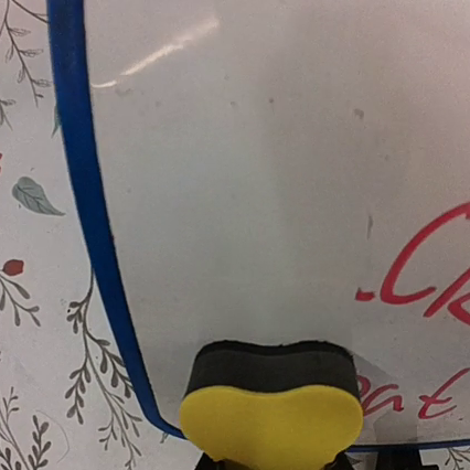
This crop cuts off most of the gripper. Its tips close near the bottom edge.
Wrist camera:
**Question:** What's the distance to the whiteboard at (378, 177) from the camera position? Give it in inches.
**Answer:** About 2.1 in

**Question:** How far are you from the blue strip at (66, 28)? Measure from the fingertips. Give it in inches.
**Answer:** About 4.1 in

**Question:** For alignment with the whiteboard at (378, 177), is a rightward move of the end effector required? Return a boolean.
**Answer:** True

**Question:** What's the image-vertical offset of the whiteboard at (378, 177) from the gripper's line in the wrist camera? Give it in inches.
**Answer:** 3.0 in up

